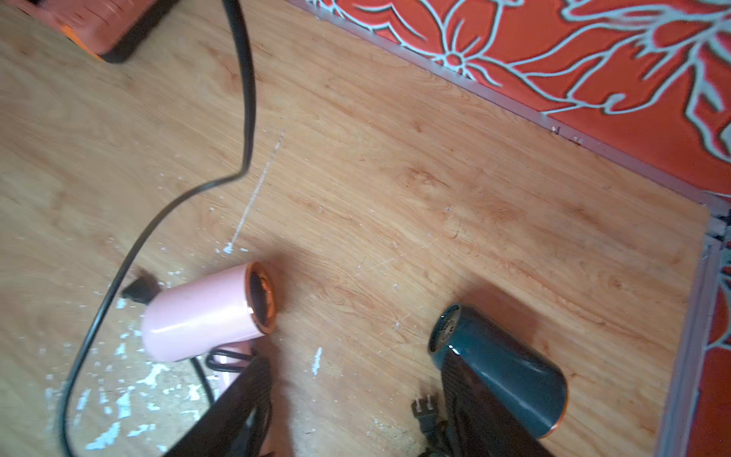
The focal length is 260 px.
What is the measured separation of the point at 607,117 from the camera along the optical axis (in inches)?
13.80

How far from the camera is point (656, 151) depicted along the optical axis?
355 millimetres

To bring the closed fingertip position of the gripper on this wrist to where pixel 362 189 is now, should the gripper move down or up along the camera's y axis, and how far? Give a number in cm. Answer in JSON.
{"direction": "up", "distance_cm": 9.4}

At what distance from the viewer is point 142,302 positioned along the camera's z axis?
31.8 centimetres

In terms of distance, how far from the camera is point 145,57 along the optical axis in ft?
1.30

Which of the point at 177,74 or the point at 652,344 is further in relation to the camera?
the point at 177,74

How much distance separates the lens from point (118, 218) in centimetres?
34.3

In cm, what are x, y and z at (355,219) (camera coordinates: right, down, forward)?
(-0.4, -0.5, 34.3)

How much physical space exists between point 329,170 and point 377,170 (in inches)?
2.65

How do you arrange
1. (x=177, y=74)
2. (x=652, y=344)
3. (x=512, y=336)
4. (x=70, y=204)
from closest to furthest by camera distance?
(x=512, y=336) → (x=652, y=344) → (x=70, y=204) → (x=177, y=74)

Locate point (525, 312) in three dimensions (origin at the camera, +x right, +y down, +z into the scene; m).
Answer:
(0.210, 0.104, 0.318)

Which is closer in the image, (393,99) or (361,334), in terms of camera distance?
(361,334)

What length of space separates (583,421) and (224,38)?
0.68 meters

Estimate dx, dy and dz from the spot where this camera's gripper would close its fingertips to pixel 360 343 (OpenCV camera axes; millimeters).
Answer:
(3, 85, 214)

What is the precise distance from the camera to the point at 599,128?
36.9cm

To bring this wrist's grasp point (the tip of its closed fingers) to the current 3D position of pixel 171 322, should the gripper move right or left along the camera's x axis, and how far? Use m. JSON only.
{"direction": "left", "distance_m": 0.182}

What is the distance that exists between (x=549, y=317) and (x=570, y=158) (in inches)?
8.19

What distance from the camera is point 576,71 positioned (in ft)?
1.06

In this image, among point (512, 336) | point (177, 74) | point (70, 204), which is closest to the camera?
point (512, 336)

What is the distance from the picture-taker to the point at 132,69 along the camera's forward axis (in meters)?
0.39

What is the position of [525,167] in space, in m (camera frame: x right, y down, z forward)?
(0.235, -0.072, 0.359)

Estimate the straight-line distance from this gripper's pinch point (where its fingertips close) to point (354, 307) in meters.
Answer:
0.23

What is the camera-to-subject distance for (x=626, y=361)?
305mm

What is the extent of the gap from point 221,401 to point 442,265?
0.30m

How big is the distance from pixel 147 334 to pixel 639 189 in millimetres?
619

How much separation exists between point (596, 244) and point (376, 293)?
0.971 ft
